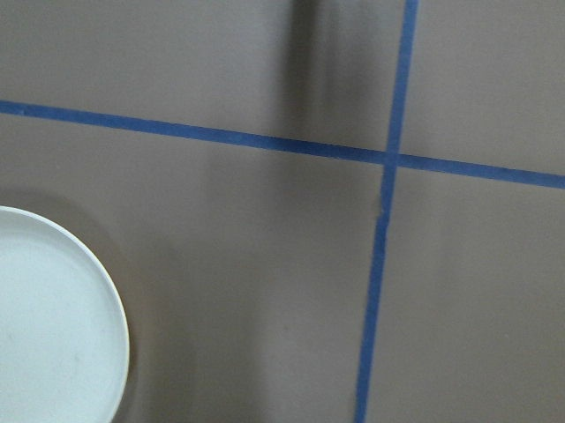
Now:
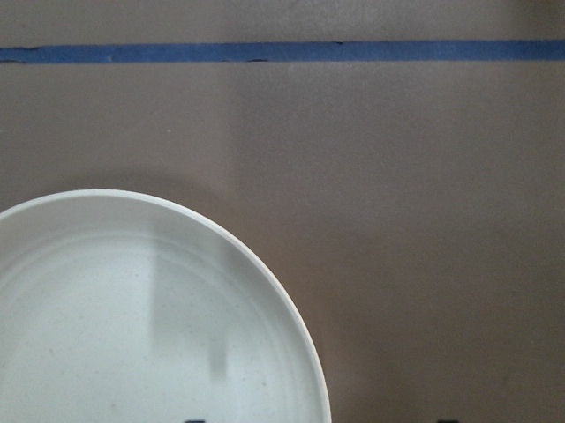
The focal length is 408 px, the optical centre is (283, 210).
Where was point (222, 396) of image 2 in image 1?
[77, 335]
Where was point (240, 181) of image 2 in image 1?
[100, 205]
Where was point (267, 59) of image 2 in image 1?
[124, 127]
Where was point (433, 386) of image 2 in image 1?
[203, 339]
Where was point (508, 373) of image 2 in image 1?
[247, 335]
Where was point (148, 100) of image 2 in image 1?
[46, 145]
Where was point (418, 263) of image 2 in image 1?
[203, 267]
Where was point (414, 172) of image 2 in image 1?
[207, 211]
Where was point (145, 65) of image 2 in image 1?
[45, 121]
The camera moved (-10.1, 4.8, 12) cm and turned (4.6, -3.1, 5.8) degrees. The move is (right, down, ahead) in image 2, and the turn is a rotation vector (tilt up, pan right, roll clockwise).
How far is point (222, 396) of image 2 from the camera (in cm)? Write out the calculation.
Match in image 1: (77, 335)
Lens distortion: small
Corrected for the turn = (77, 335) rotated by (-4.6, 3.1, -5.8) degrees = (114, 388)
Disparity in x = 114 − 222 = -108 px
Pixels from centre = 114 − 283 = -169 px
Depth = (focal length × move right − pixels from centre × move ahead) / disparity = (408 × (-10.1) − (-169) × 12) / (-108) = (-4120.8 − (-2028)) / (-108) = -2092.8 / (-108) = 19.4 cm
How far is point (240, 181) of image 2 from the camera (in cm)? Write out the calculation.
Match in image 1: (100, 205)
Lens distortion: small
Corrected for the turn = (100, 205) rotated by (-4.6, 3.1, -5.8) degrees = (127, 255)
Disparity in x = 127 − 240 = -113 px
Pixels from centre = 127 − 283 = -156 px
Depth = (focal length × move right − pixels from centre × move ahead) / disparity = (408 × (-10.1) − (-156) × 12) / (-113) = (-4120.8 − (-1872)) / (-113) = -2248.8 / (-113) = 19.9 cm
